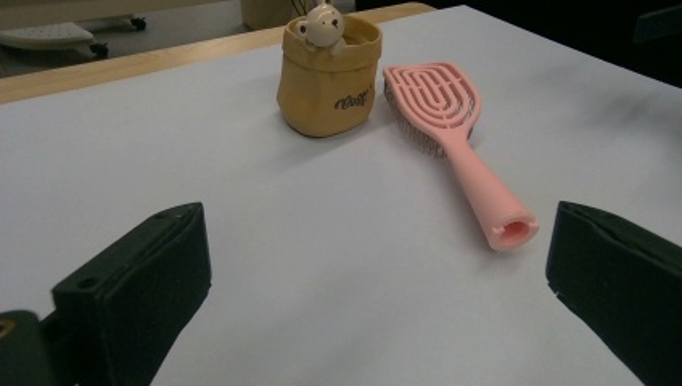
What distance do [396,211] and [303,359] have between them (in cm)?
11.7

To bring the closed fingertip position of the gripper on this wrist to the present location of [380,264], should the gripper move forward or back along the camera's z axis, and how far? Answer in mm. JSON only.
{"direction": "forward", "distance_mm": 100}

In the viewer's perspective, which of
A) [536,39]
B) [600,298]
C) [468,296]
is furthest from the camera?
[536,39]

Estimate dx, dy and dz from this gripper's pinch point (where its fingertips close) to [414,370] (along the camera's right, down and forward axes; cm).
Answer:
(2.6, 8.1, 5.7)

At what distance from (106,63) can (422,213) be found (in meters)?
0.39

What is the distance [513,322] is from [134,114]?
1.063ft

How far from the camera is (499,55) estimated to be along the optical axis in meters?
0.47

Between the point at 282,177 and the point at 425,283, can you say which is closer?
the point at 425,283

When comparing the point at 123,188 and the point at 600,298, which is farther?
the point at 123,188

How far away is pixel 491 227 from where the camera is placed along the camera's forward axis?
0.683 ft

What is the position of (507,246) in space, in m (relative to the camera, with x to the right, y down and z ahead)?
(0.104, 0.034, 0.215)

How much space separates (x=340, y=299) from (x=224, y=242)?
79mm

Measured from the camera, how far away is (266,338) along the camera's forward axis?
174 millimetres

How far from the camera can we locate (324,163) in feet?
0.90

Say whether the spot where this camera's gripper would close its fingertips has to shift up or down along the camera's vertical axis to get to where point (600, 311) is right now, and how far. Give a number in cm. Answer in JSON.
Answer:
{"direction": "down", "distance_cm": 1.7}

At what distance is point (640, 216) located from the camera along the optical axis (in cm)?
26.6

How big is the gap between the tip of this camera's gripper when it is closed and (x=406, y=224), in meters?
0.13

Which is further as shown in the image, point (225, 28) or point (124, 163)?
point (225, 28)

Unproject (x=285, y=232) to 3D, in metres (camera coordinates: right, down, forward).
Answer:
(-0.035, 0.026, 0.223)

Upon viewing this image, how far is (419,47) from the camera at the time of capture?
463 mm

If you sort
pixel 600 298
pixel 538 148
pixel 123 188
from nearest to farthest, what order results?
1. pixel 600 298
2. pixel 123 188
3. pixel 538 148

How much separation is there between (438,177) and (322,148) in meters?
0.10

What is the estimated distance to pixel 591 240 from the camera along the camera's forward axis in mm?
69

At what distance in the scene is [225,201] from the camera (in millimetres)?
237

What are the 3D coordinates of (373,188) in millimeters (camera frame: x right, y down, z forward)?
(25, -2, 259)

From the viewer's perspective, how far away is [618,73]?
0.46 meters

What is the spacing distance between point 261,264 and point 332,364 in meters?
0.07
